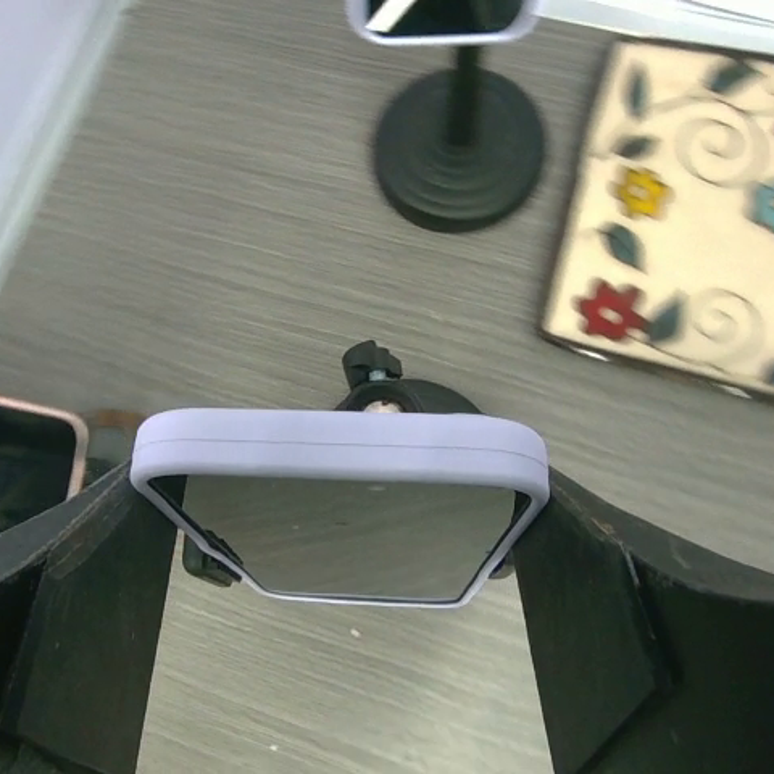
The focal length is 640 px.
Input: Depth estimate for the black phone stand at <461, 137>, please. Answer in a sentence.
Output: In this image, the depth of the black phone stand at <461, 137> is roughly 0.380 m.
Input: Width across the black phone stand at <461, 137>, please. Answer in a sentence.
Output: For the black phone stand at <461, 137>, the width is 0.111 m.
